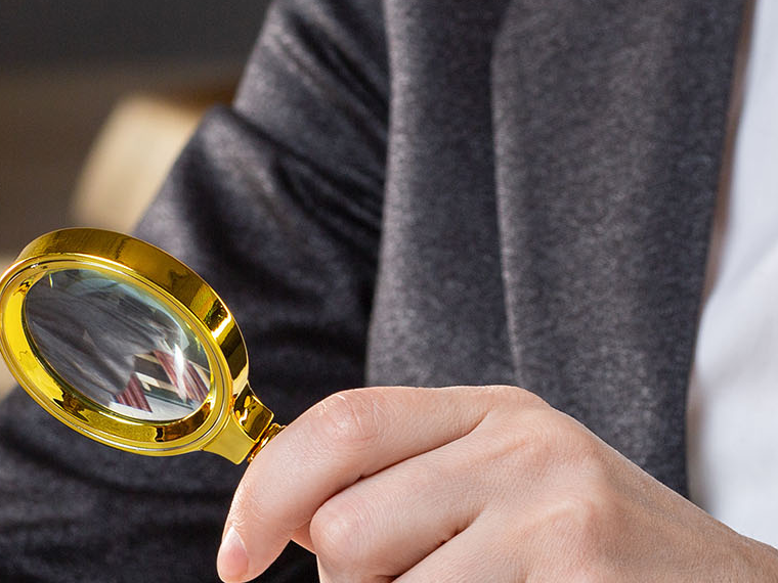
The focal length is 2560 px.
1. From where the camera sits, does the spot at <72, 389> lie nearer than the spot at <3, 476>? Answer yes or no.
yes
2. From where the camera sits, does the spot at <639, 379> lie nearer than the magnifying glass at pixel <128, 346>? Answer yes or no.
no
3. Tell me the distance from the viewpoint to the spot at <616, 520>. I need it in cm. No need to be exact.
It's about 50 centimeters away.
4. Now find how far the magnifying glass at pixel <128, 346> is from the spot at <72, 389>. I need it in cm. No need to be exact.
2 centimeters
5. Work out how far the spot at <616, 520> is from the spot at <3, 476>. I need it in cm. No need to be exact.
About 29 centimeters, straight-line.
